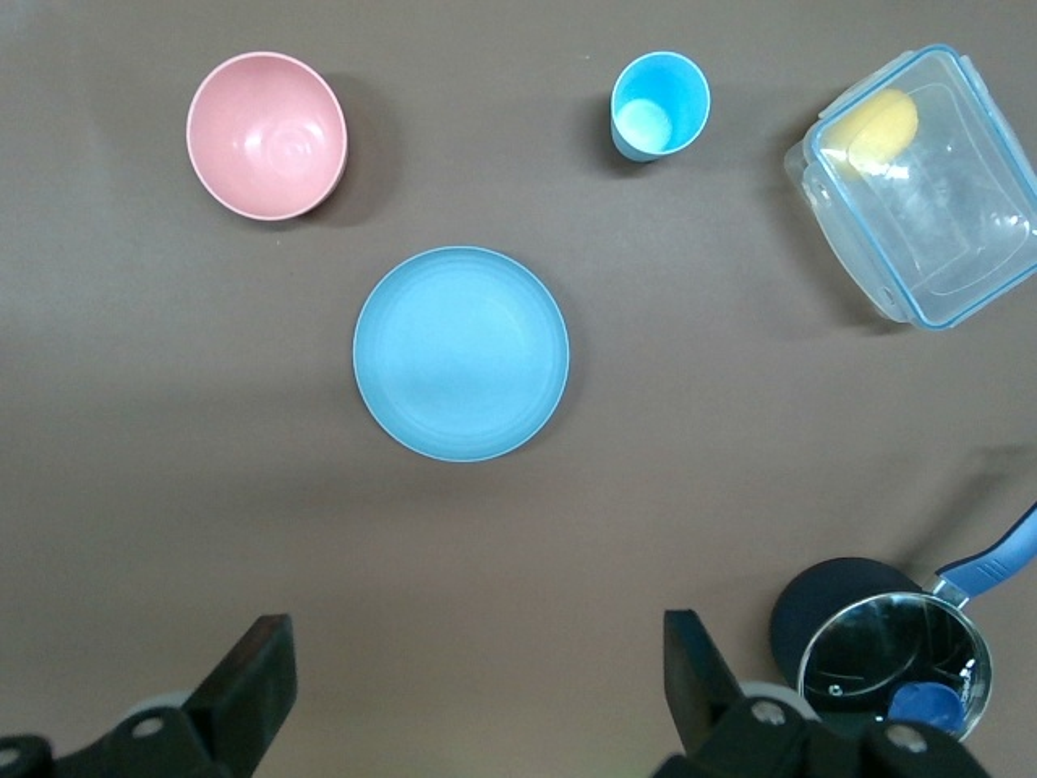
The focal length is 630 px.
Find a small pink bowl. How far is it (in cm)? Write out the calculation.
Location: (264, 117)
Endpoints: (266, 52), (266, 219)
Apparent size = 219 - 52 = 167 px
True size ≈ 13.8 cm
Depth = focal length × true size / apparent size = 630 × 13.8 / 167 = 52.1 cm
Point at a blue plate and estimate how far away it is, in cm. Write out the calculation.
Location: (459, 341)
Endpoints: (460, 247), (460, 461)
Apparent size = 461 - 247 = 214 px
True size ≈ 20.1 cm
Depth = focal length × true size / apparent size = 630 × 20.1 / 214 = 59.2 cm
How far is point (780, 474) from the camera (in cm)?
61.1
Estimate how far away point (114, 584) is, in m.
0.643
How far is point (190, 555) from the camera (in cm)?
63.8
